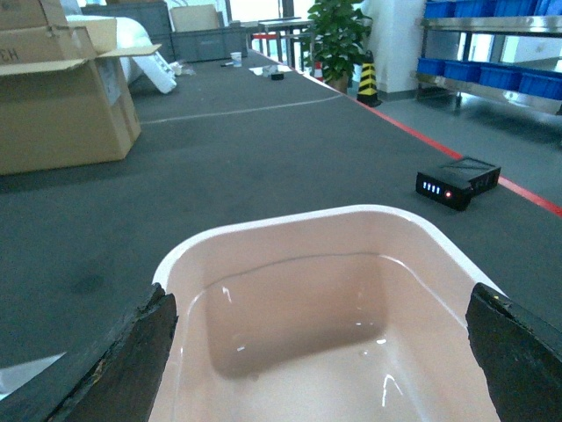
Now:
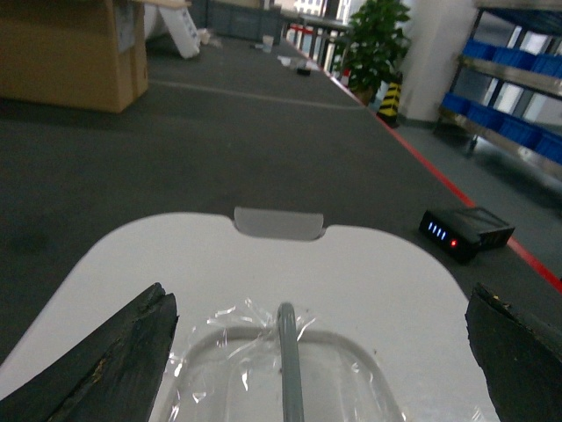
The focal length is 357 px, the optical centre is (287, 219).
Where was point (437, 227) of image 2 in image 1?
[431, 184]
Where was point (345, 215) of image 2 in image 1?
[347, 196]
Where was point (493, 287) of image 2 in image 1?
[490, 223]
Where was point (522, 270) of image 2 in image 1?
[516, 202]
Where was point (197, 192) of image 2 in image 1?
[212, 208]
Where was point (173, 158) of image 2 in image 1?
[183, 185]
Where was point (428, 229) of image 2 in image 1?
[424, 188]
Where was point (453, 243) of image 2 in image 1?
[448, 194]
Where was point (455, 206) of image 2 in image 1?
[445, 162]
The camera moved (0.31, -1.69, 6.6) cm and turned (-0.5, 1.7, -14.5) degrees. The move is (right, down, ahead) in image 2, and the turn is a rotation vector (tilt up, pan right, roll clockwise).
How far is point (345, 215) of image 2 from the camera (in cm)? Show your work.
Match in image 1: (347, 196)
Lens distortion: small
With the camera's turn undone = (347, 196) rotated by (0.5, -1.7, 14.5) degrees = (341, 207)
Disparity in y = 207 - 215 = -8 px, too small to triangulate
Estimated depth ≈ 63.0 cm
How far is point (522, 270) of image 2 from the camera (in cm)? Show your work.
Match in image 1: (516, 202)
Lens distortion: small
With the camera's turn undone = (516, 202) rotated by (0.5, -1.7, 14.5) degrees = (499, 255)
Disparity in x = 499 - 522 = -23 px
Pixels from centre = 499 - 287 = 212 px
Depth = (focal length · move right - pixels from centre · move ahead) / disparity = (357 · 0.31 - 212 · 6.6) / (-23) = (110.67 - 1399.2) / (-23) = -1288.53 / (-23) = 56.0 cm
